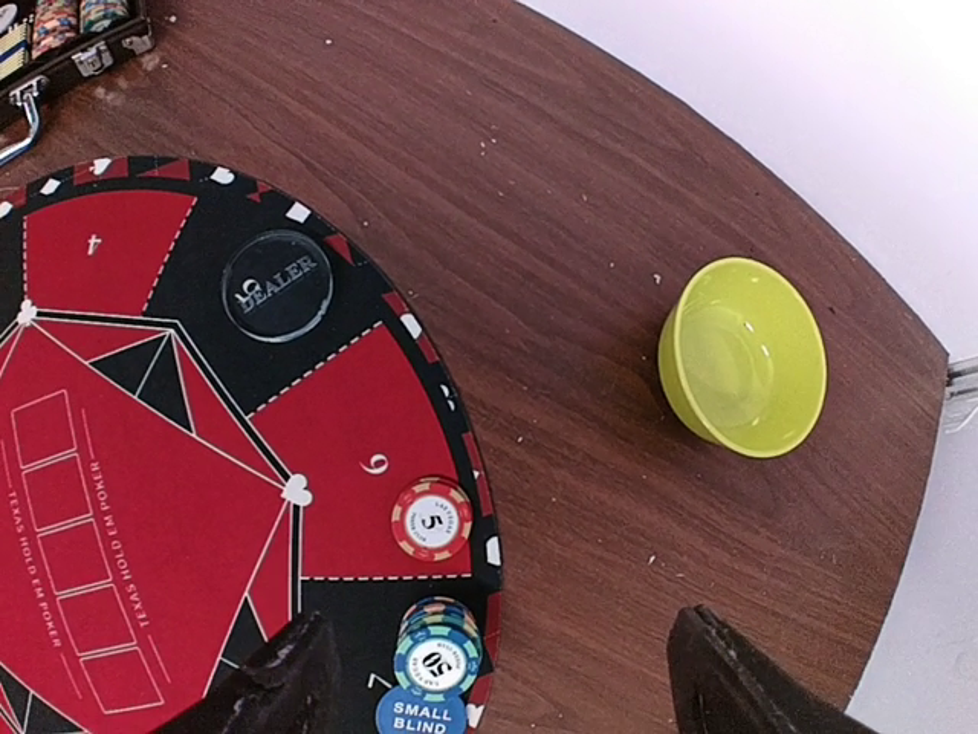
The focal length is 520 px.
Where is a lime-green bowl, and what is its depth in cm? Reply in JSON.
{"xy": [741, 350], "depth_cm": 30.6}
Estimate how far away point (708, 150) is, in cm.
35.5
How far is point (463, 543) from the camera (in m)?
0.251
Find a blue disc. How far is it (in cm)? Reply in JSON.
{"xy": [405, 711], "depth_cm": 22.7}
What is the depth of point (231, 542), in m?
0.232
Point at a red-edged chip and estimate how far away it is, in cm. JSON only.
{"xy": [433, 511], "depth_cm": 25.2}
